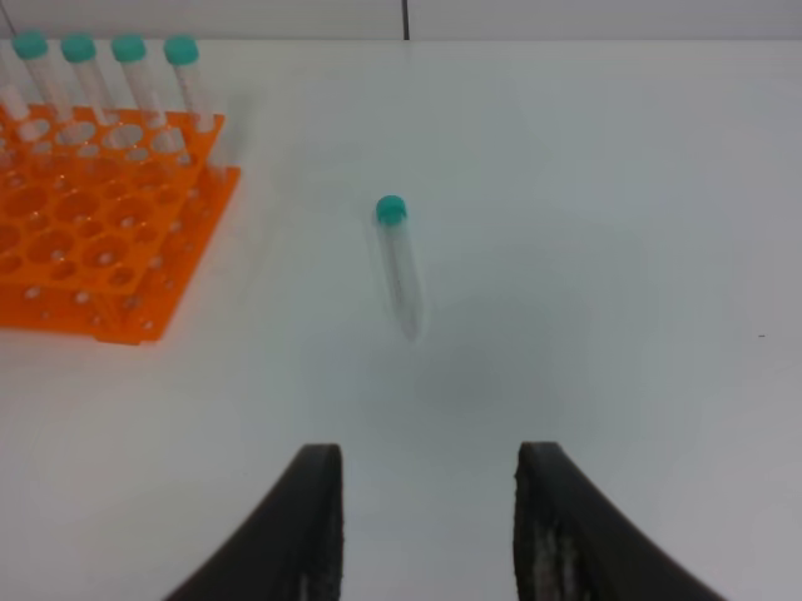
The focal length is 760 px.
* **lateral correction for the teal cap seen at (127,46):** left
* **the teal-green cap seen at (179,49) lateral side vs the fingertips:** left
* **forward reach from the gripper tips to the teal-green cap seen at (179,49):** 40 centimetres
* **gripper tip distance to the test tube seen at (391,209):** 42 centimetres
